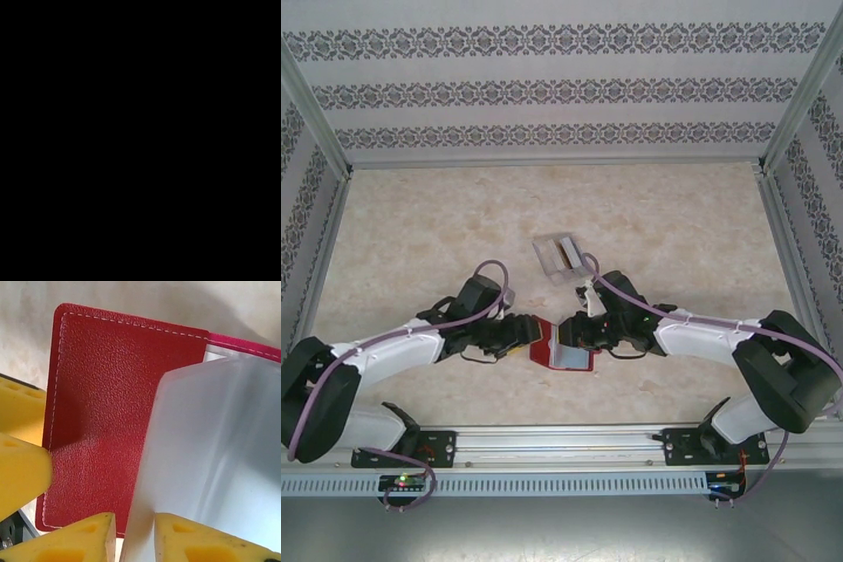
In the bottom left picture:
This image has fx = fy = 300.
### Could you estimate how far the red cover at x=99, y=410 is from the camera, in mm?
Close to 120 mm.

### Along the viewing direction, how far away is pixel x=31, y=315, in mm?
I'd say 245 mm.

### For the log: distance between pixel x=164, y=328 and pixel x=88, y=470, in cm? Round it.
About 7 cm, straight-line.

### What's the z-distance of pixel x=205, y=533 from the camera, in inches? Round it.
Pixel x=205, y=533 sits about 3 in away.

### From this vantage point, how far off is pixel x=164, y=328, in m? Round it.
Looks like 0.11 m.

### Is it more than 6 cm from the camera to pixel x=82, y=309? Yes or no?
Yes.

